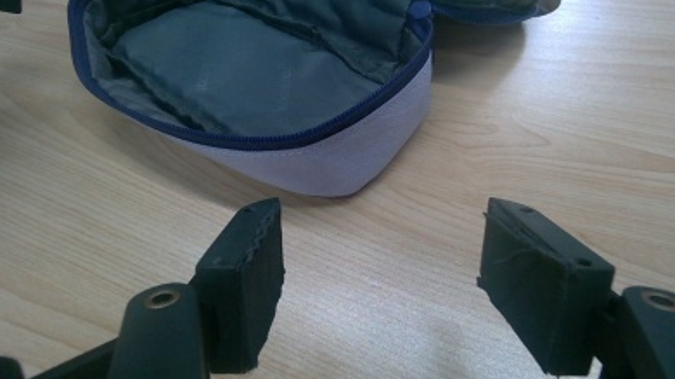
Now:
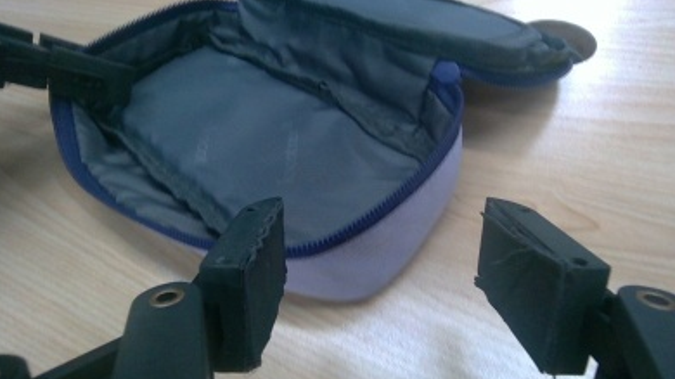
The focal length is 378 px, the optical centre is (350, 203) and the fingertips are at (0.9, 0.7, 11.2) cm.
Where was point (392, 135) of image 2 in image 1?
[374, 71]
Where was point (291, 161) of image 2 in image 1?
[285, 93]
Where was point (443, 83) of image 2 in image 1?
[417, 19]
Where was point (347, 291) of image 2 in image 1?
[331, 188]
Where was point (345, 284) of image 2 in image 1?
[329, 180]
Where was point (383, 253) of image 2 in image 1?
[363, 152]
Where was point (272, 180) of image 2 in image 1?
[267, 107]
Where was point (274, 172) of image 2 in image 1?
[269, 100]
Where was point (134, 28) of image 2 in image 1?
out of view
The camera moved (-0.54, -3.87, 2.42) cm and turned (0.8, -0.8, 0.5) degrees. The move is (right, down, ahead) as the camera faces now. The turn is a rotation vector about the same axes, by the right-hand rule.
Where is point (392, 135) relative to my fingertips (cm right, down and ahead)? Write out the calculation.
Same point in image 1: (374, 71)
Lens distortion: small
Without the rotation = (374, 71) rotated by (-0.8, 0.8, -0.5) degrees = (378, 77)
Disparity in y = 77 − 135 = -58 px
Pixels from centre = 77 − 203 = -126 px
Depth = (focal length × move down − pixels from centre × move ahead) / disparity = (378 × (-3.87) − (-126) × 2.42) / (-58) = (-1462.86 − (-304.92)) / (-58) = -1157.94 / (-58) = 20.0 cm
Right of the camera = (x − centre x) × depth / focal length = (392 − 350) × 20.0 / 378 = 2.2 cm
Down from the camera = (y − centre y) × depth / focal length = (135 − 203) × 20.0 / 378 = -3.6 cm
From the fingertips = (right, down, depth) − fingertips = (2.2, -3.6, 20.0) − (0.9, 0.7, 11.2) = (1.3, -4.3, 8.8) cm
Between the fingers? no
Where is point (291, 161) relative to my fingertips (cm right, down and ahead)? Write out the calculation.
Same point in image 1: (285, 93)
Lens distortion: small
Without the rotation = (285, 93) rotated by (-0.8, 0.8, -0.5) degrees = (290, 99)
Disparity in y = 99 − 161 = -62 px
Pixels from centre = 99 − 203 = -104 px
Depth = (focal length × move down − pixels from centre × move ahead) / disparity = (378 × (-3.87) − (-104) × 2.42) / (-62) = (-1462.86 − (-251.68)) / (-62) = -1211.18 / (-62) = 19.5 cm
Right of the camera = (x − centre x) × depth / focal length = (291 − 350) × 19.5 / 378 = -3.0 cm
Down from the camera = (y − centre y) × depth / focal length = (161 − 203) × 19.5 / 378 = -2.2 cm
From the fingertips = (right, down, depth) − fingertips = (-3.0, -2.2, 19.5) − (0.9, 0.7, 11.2) = (-3.9, -2.9, 8.3) cm
Between the fingers? no
